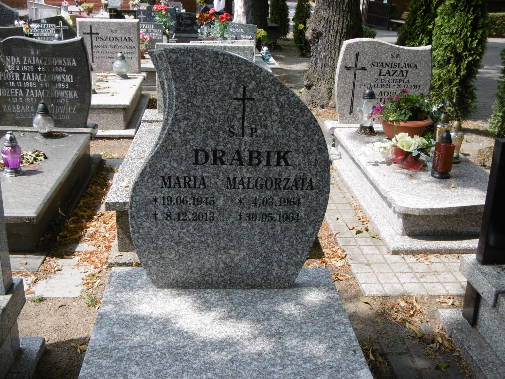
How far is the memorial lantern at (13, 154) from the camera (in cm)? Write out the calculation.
Edge pixels: (9, 131), (13, 176)
Actual span ≈ 25.8 cm
Span in pixels = sqrt((13 - 9)^2 + (176 - 131)^2) = 45 px
Focal length ≈ 630 px
Distance = focal length * actual span / span in pixels = 630 * 25.8 / 45 = 361.2 cm
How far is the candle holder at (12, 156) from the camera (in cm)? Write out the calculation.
Edge pixels: (9, 131), (14, 176)
Actual span ≈ 25.9 cm
Span in pixels = sqrt((14 - 9)^2 + (176 - 131)^2) = 45 px
Distance = focal length * actual span / span in pixels = 630 * 25.9 / 45 = 362.6 cm
